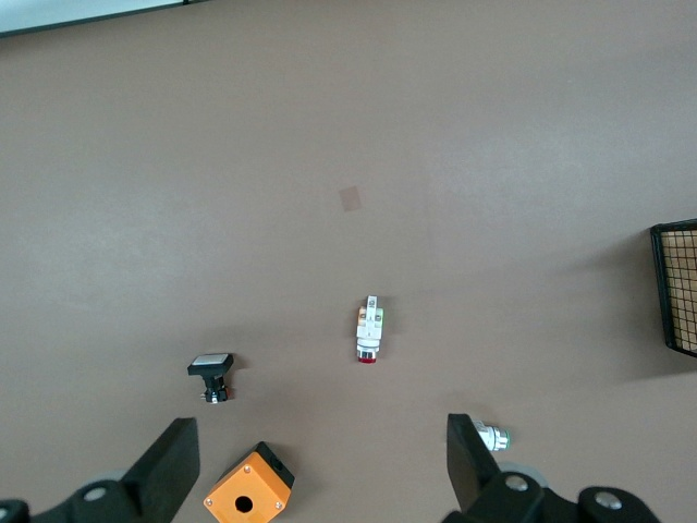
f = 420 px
The distance from the fingertips to the red button @ 367,330 is 13.9 inches.
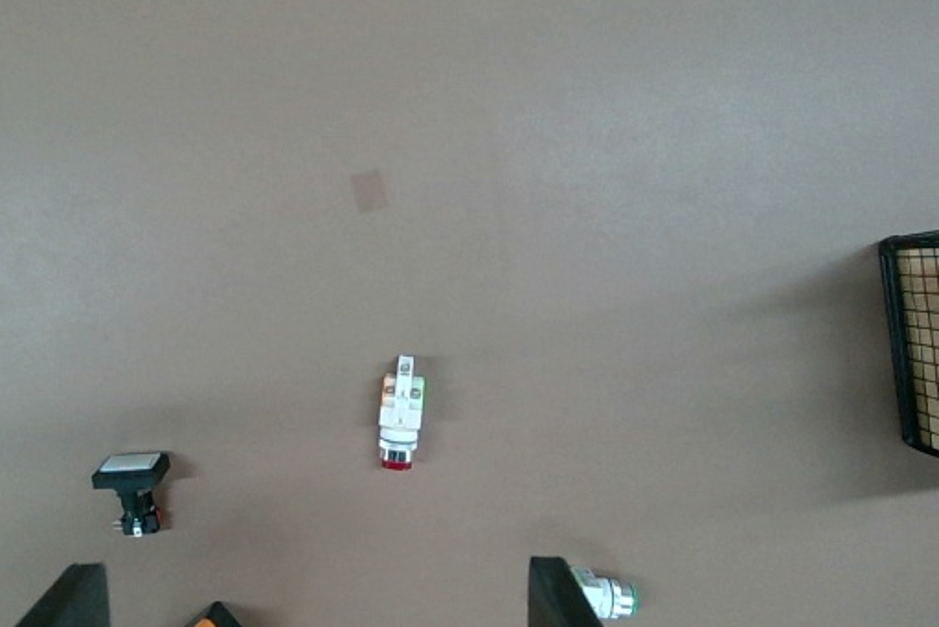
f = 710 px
The distance from the fingertips to the red button @ 399,416 is 13.8 inches.
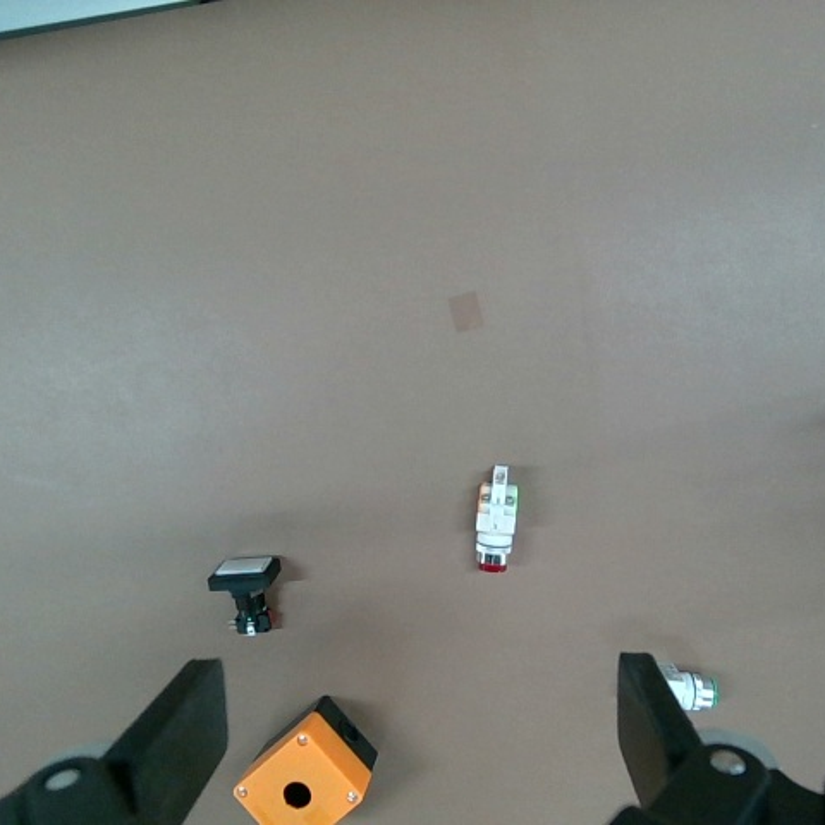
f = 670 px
The distance from the fingertips to the red button @ 495,521 is 13.8 inches.
